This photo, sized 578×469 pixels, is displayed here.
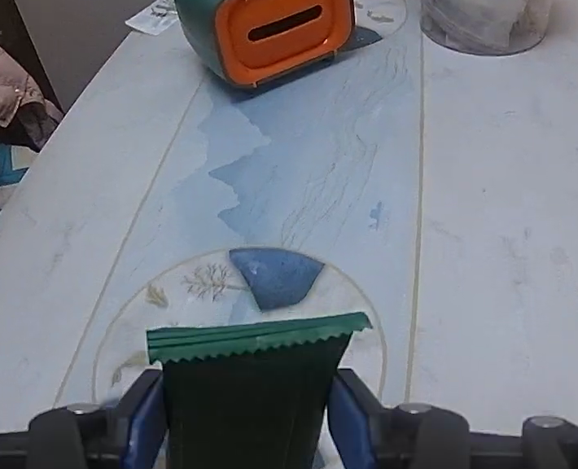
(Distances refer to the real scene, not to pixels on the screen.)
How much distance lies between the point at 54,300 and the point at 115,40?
93.3 centimetres

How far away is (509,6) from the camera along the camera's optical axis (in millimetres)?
692

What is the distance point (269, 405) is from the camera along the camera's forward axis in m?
0.139

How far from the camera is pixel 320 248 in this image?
0.563m

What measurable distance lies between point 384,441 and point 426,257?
45.0 cm

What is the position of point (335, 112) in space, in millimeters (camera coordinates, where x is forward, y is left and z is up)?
(703, -56, 143)

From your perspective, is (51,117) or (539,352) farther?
(51,117)

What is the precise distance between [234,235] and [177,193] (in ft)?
0.321

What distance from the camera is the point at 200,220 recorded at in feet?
2.008

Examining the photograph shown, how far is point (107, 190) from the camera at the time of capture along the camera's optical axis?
0.667 metres

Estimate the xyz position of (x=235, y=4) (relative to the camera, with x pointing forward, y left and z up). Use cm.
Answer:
(65.2, 5.8, 26.1)

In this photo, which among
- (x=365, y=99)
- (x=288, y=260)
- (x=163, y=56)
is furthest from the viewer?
(x=163, y=56)

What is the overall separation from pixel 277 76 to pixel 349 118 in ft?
0.377

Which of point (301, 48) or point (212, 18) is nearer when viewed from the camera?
point (212, 18)

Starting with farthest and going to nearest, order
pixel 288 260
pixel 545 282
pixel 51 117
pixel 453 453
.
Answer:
pixel 51 117 → pixel 288 260 → pixel 545 282 → pixel 453 453

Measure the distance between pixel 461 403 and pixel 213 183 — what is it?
1.147 feet

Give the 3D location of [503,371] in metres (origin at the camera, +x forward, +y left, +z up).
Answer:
(0.448, -0.170, -0.107)

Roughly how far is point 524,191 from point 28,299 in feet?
1.675

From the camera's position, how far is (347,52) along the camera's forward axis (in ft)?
2.590

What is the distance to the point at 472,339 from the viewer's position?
1.556 ft

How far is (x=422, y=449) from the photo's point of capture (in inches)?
3.40

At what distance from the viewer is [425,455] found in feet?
0.275

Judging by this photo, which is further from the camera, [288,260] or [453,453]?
[288,260]
